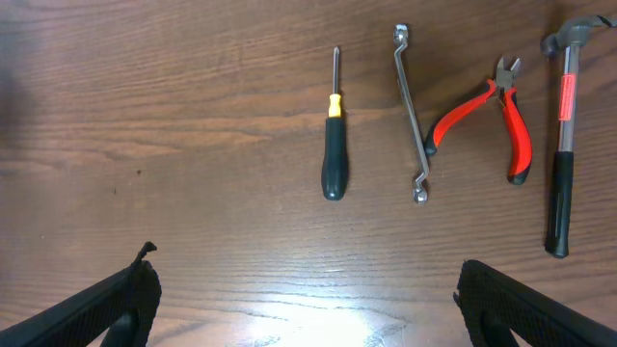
State the distance between the gripper fingertips and the steel wrench at (412, 116). Use centimeters. Answer in JSON.
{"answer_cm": 22.5}
What is the lateral distance, with direction, from the gripper tips to the hammer at (561, 145), in centimeters? Answer in JSON. Count right as positive.
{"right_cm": 19.5}
What's the straight-line gap from fingertip to the black-handled screwdriver at (335, 145), in centimeters? Answer in JSON.
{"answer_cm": 20.1}
